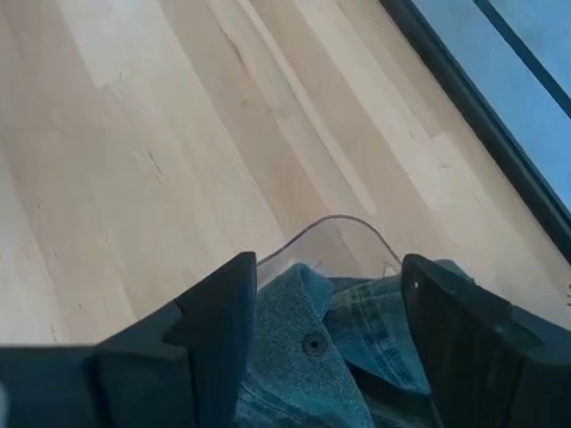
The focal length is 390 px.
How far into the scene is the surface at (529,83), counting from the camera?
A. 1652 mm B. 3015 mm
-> A
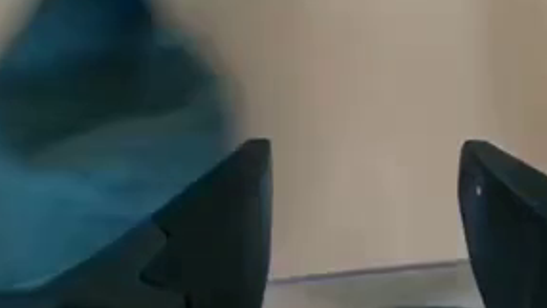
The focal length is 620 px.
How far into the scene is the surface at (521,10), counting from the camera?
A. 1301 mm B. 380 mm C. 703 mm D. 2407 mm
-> B
